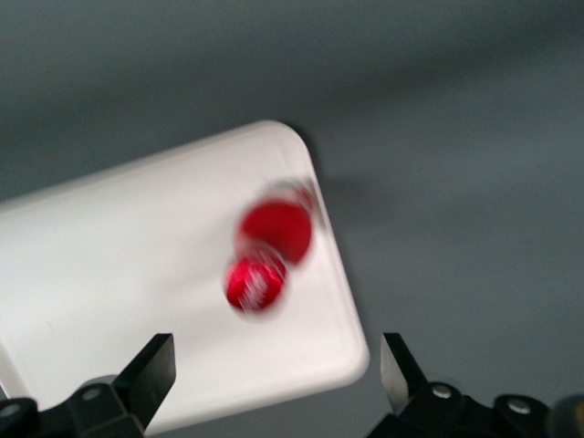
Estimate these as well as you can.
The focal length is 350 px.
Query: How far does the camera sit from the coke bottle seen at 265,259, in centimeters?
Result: 16.8 centimetres
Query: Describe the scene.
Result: A pale, round-cornered tray lies on a plain grey surface, with a blurry red bottle-like object on it. Two black gripper fingers reach in from the bottom edge of the view.
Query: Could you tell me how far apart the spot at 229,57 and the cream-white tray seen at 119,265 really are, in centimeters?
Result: 22.1 centimetres
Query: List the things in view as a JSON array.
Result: ["red bottle-like object", "pale tray", "grey surface", "black gripper fingers"]
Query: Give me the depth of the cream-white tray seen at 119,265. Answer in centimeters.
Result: 34.1 centimetres
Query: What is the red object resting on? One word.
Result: Tray
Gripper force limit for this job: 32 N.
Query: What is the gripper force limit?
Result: 32 N
